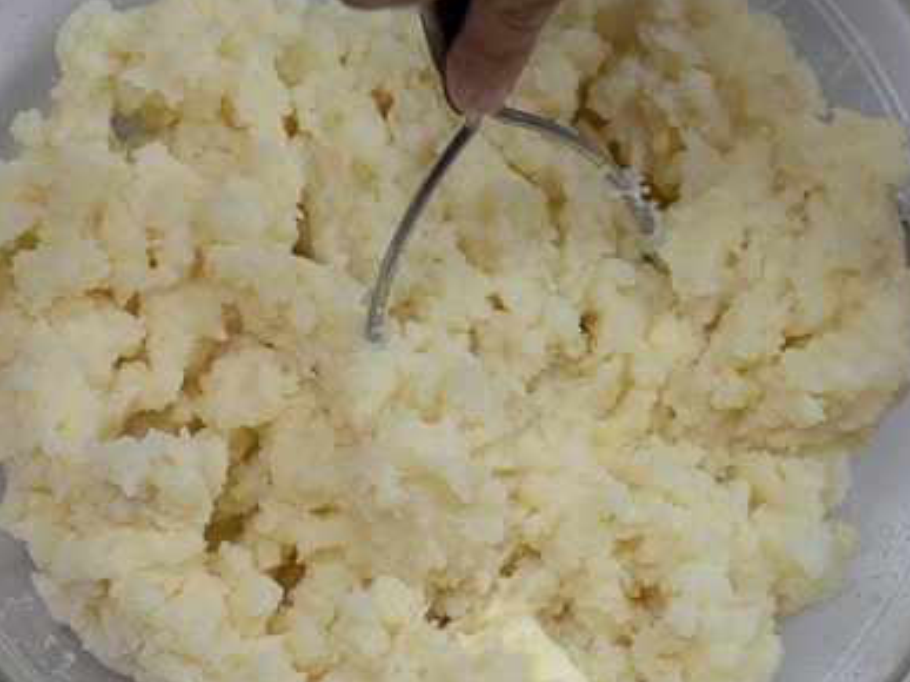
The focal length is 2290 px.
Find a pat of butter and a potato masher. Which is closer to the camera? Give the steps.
Pat of butter: at (527, 650), depth ≈ 54.8 cm
Potato masher: at (440, 41), depth ≈ 46.9 cm
Depths: 46.9 < 54.8
Answer: potato masher
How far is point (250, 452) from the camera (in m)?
0.57
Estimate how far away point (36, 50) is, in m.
0.59
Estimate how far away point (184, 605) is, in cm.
53.0
